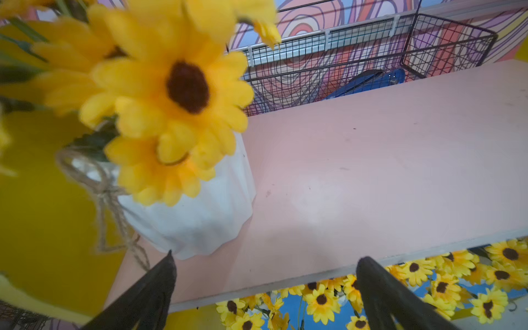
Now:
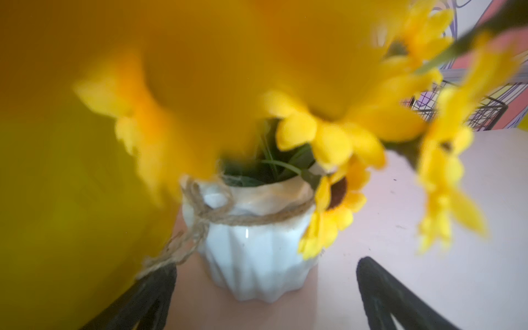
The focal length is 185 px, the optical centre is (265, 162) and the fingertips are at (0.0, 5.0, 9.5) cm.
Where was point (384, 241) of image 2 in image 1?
[324, 182]
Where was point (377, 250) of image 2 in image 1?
[319, 189]
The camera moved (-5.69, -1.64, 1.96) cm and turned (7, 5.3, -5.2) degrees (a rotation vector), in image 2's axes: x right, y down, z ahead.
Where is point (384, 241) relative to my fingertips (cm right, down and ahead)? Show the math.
Same point in image 1: (324, 182)
Lens distortion: small
Without the rotation = (324, 182) rotated by (-7, -5.3, 5.2) degrees = (304, 209)
Shift in x = 304 - 384 = -80 px
Pixels from centre = 304 - 265 = 39 px
Depth = (focal length · move right - pixels from centre · move ahead) / shift = (185 · (-5.69) - 39 · 1.96) / (-80) = (-1052.65 - 76.44) / (-80) = -1129.09 / (-80) = 14.1 cm
Right of the camera ≈ 9.1 cm
Down from the camera ≈ 5.7 cm
Offset = (right, down, depth) - fingertips = (9.1, 5.7, 14.1) - (0.0, 5.0, 9.5) = (9.1, 0.7, 4.6) cm
Would closing now pinch that exact spot? no
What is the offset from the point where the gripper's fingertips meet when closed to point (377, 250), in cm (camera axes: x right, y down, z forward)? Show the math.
Same point in image 1: (319, 189)
Lens distortion: small
Without the rotation = (319, 189) rotated by (-7, -5.3, 5.2) degrees = (298, 216)
Shift in x = 298 - 377 = -79 px
Pixels from centre = 298 - 265 = 33 px
Depth = (focal length · move right - pixels from centre · move ahead) / shift = (185 · (-5.69) - 33 · 1.96) / (-79) = (-1052.65 - 64.68) / (-79) = -1117.33 / (-79) = 14.1 cm
Right of the camera ≈ 8.6 cm
Down from the camera ≈ 6.3 cm
Offset = (right, down, depth) - fingertips = (8.6, 6.3, 14.1) - (0.0, 5.0, 9.5) = (8.6, 1.3, 4.6) cm
Would closing now pinch that exact spot? no
